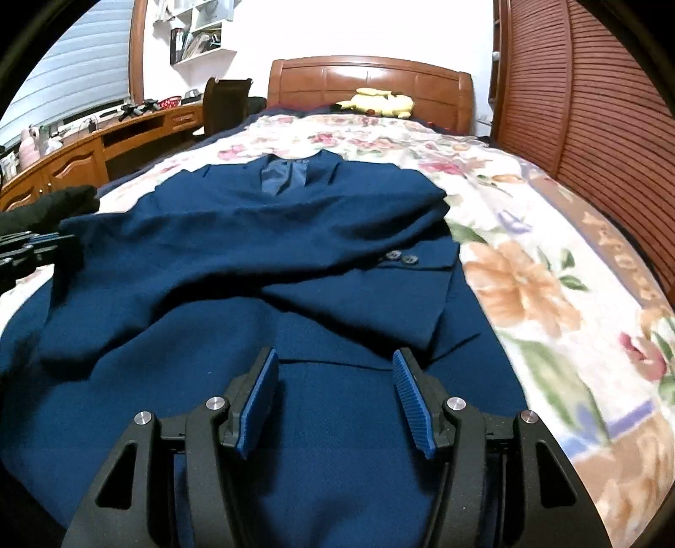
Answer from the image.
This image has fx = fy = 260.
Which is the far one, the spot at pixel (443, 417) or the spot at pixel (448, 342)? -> The spot at pixel (448, 342)
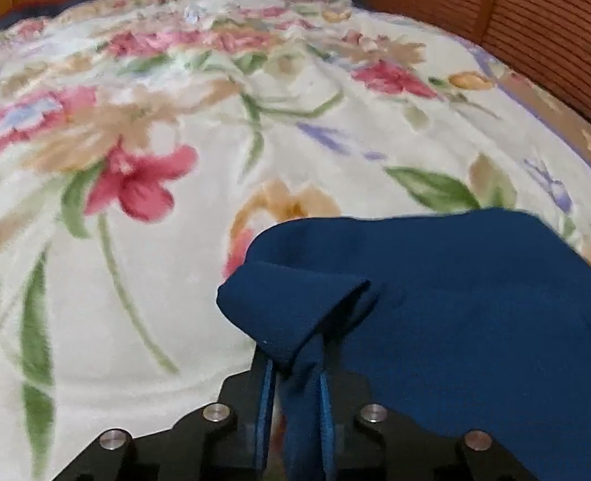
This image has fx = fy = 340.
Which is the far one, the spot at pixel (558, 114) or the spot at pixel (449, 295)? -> The spot at pixel (558, 114)
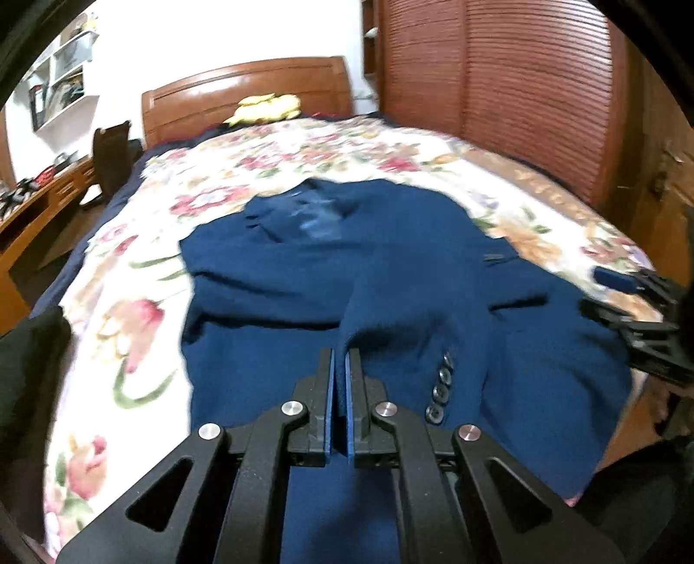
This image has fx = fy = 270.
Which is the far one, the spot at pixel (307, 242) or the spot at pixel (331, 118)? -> The spot at pixel (331, 118)
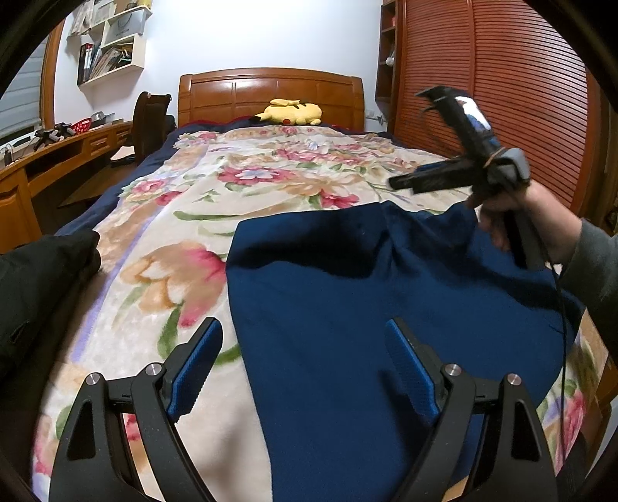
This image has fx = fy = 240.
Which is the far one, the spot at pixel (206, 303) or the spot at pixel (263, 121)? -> The spot at pixel (263, 121)
